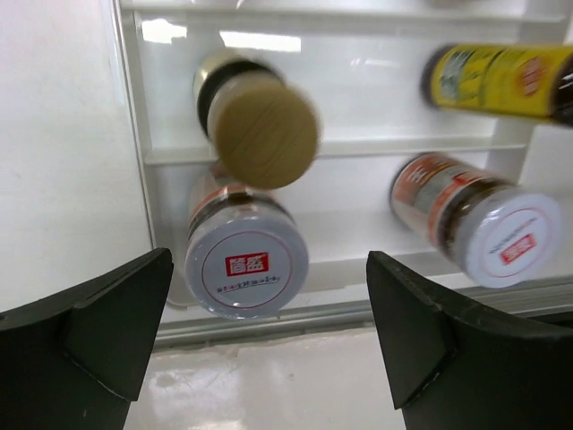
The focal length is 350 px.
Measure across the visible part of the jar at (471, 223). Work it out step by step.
True size: about 6.1 cm
Edge pixels: (455, 263), (492, 173)
Size in the image = sqrt((492 - 455)^2 + (263 - 173)^2) = 97 px
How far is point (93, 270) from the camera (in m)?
0.264
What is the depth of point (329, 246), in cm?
28.8
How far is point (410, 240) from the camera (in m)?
0.302
